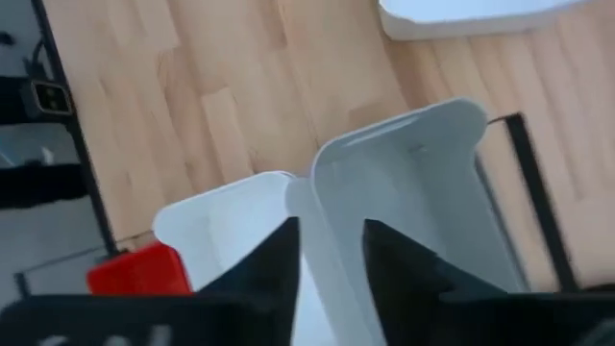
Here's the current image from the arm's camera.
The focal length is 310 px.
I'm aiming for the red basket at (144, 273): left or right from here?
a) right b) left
b)
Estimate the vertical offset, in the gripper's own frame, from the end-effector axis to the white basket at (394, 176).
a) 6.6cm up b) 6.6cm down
b)
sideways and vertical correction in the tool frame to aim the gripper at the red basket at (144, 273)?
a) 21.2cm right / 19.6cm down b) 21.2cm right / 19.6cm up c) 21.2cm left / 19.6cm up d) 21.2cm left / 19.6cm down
d)
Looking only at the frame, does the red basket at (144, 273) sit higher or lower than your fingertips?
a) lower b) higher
a)
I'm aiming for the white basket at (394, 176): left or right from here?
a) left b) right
b)
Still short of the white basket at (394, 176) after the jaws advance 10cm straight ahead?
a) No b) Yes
b)
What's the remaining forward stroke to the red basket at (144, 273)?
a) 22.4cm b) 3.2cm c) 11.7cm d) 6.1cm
a)
